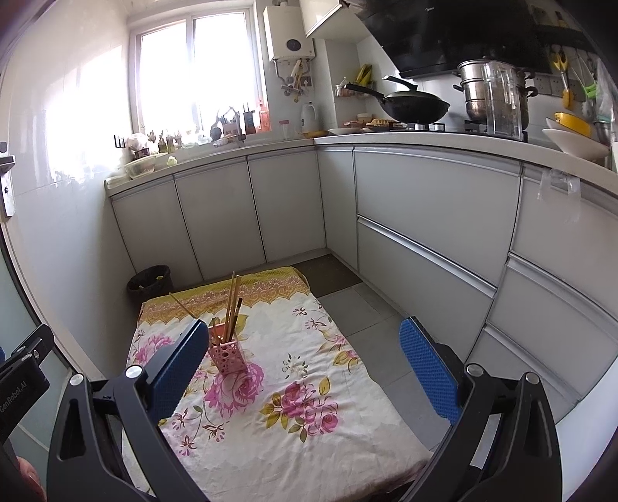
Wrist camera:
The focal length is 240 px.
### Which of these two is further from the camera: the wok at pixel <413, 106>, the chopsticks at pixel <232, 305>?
wok

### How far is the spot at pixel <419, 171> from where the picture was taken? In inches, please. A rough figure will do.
25

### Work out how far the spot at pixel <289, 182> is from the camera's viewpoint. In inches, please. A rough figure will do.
51

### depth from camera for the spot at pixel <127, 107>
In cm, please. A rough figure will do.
117

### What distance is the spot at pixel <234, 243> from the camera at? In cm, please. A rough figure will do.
132

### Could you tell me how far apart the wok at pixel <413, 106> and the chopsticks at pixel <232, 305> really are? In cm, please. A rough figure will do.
96

